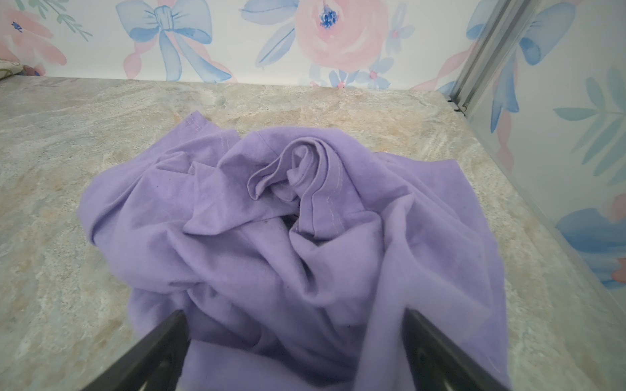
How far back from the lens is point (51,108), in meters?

Maybe 0.290 m.

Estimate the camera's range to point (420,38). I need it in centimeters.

Depth: 37.0 cm.

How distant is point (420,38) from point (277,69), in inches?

9.3 in or so.

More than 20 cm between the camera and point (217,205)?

No

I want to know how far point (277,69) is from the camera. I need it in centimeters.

Estimated at 38.9 cm.

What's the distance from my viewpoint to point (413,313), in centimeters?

Estimated at 9.1 cm.

